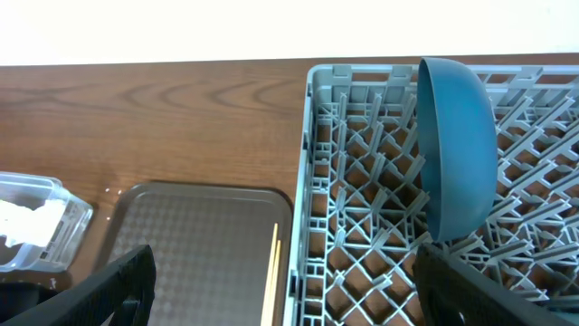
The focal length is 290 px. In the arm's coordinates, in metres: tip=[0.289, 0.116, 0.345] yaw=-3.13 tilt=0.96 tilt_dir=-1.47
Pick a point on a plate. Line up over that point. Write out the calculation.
Plate: at (457, 136)
Spot straight below the gripper: (318, 316)
Gap right in the picture: about 0.124 m
Gap up in the picture: about 0.120 m
Picture right, in the arm's axes = (cos(yaw), sin(yaw)) = (cos(-3.13), sin(-3.13)) = (-1.000, -0.012)
Picture up, in the arm's axes = (-sin(yaw), cos(yaw)) = (0.012, -1.000)
Move = gap right * picture right + gap up * picture up = 0.124 * (-1.000, -0.012) + 0.120 * (0.012, -1.000) = (-0.123, -0.121) m
Goal = tip + move = (0.289, 0.116) + (-0.123, -0.121) = (0.166, -0.005) m
Distance to move = sqrt((-0.123)^2 + (-0.121)^2) = 0.173 m
Already lined up (within 0.02 m)? 0.173 >= 0.02, so no
